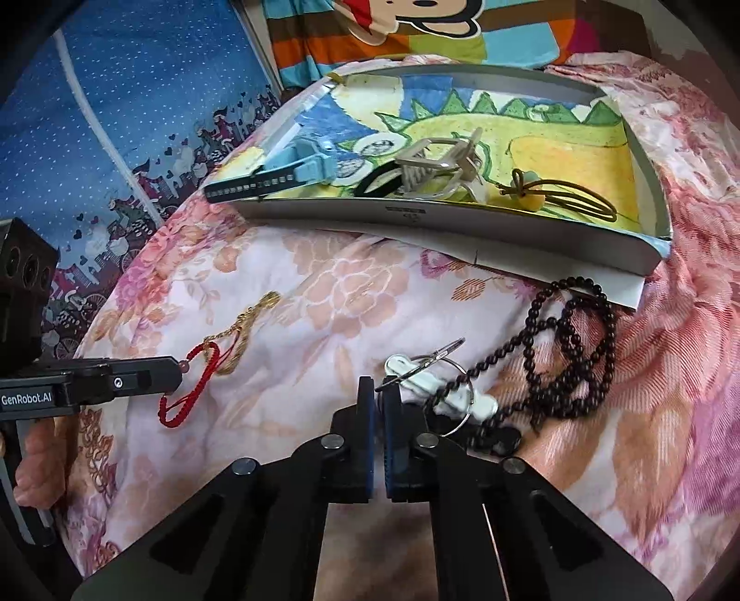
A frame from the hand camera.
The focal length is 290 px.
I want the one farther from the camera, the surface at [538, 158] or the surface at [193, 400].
When the surface at [538, 158] and the surface at [193, 400] are compared by camera distance, the farther is the surface at [538, 158].
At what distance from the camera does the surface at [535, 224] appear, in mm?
From the viewpoint of this photo, the surface at [535, 224] is 124 mm away.
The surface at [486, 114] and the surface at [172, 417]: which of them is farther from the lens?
Comparing how far the surface at [486, 114] and the surface at [172, 417] are from the camera, the farther is the surface at [486, 114].
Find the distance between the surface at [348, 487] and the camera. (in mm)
Relative to the camera, the surface at [348, 487] sits at a depth of 65 mm.
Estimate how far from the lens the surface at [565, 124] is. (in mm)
The estimated depth of the surface at [565, 124] from the camera is 177 mm.
